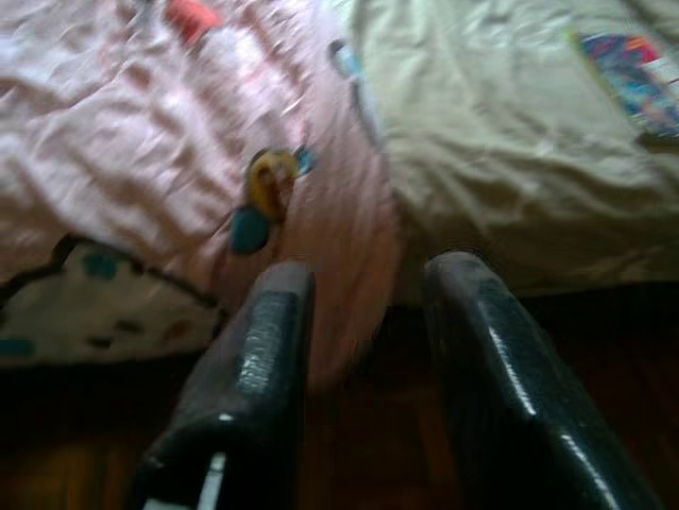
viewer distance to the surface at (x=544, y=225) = 466 millimetres
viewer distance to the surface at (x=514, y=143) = 470 millimetres
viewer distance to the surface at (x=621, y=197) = 488 millimetres
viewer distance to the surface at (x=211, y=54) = 438 millimetres
